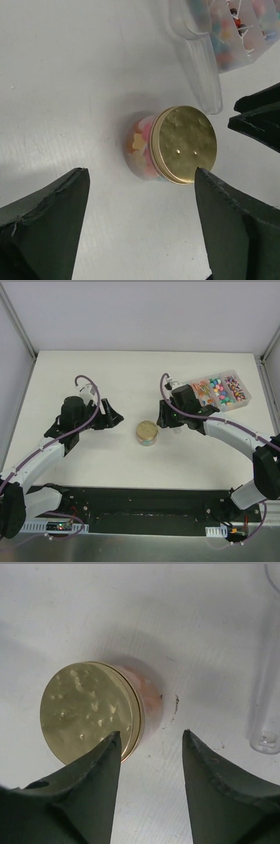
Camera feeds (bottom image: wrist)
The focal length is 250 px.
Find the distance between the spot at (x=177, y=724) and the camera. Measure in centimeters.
The camera is 23.4 cm from the spot at (x=177, y=724).
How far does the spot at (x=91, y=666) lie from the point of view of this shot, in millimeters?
The depth is 180 mm.
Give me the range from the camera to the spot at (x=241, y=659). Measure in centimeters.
The spot at (x=241, y=659) sits about 20.5 cm away.
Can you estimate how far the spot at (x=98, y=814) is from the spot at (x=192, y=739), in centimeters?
Best guess: 5.7 cm.
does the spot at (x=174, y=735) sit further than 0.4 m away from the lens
No
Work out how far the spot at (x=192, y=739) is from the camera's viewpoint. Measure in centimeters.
12.3 cm or so.
